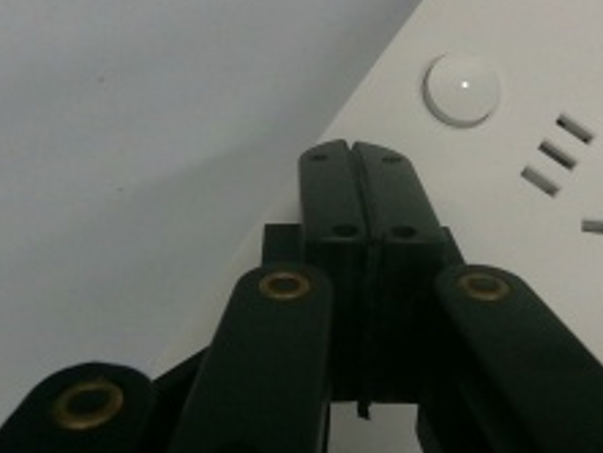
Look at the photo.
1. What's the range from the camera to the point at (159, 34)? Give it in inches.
Maybe 5.8 in.
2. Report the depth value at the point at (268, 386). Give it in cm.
Estimated at 6.1 cm.
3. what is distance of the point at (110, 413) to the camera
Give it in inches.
Somewhere near 2.4 in.
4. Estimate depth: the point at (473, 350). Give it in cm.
That's 6.6 cm.
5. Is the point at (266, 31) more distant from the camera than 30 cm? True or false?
false
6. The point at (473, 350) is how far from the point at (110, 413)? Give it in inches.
Somewhere around 1.6 in.
